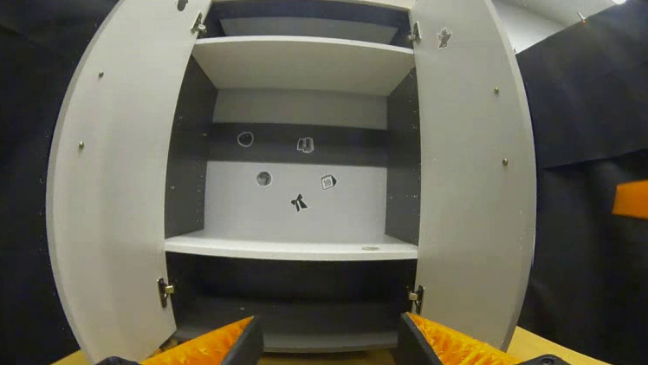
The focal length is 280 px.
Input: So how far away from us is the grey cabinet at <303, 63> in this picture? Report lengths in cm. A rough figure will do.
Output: 59 centimeters.
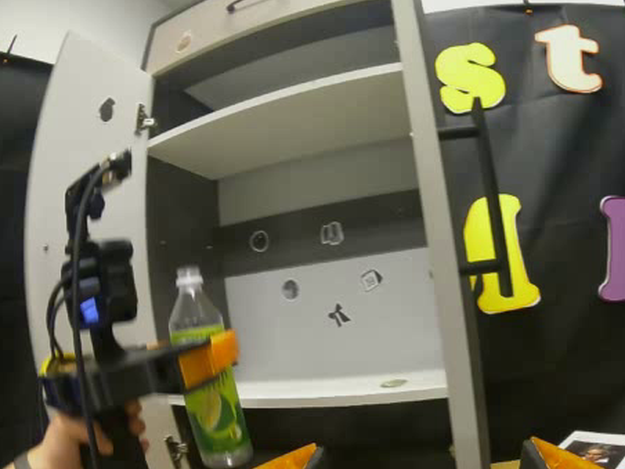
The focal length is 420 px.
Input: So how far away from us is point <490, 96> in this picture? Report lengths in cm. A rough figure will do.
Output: 100 centimeters.
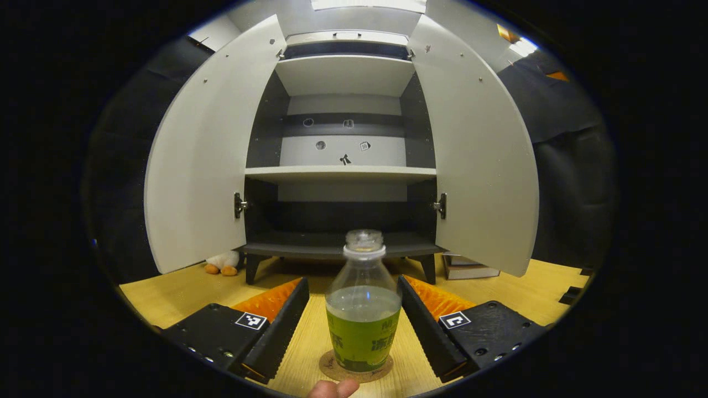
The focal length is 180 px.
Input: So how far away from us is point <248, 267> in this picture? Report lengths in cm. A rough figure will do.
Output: 37 centimeters.
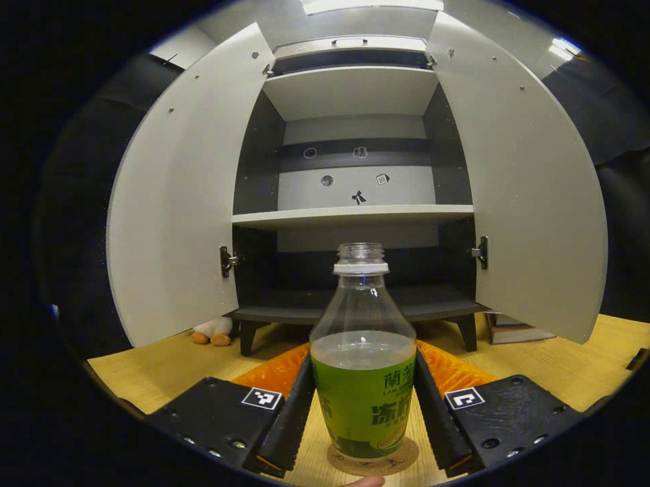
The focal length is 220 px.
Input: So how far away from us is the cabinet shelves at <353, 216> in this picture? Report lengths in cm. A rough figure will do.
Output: 40 centimeters.
